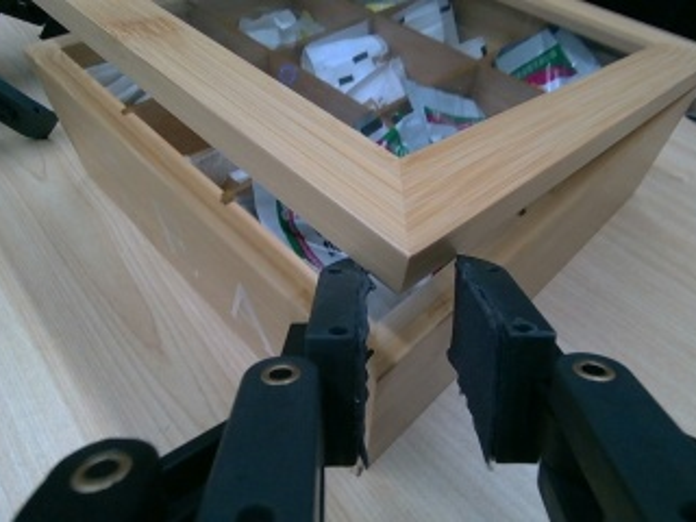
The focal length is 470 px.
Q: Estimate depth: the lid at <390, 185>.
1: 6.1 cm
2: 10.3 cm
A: 2
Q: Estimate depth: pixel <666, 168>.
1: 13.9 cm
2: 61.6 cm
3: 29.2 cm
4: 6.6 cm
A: 3
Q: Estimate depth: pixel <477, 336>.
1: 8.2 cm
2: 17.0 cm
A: 1
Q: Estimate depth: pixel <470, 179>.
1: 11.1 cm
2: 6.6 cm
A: 1
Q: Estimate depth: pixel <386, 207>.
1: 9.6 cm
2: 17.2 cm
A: 1
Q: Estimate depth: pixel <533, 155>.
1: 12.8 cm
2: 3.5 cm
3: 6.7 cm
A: 1
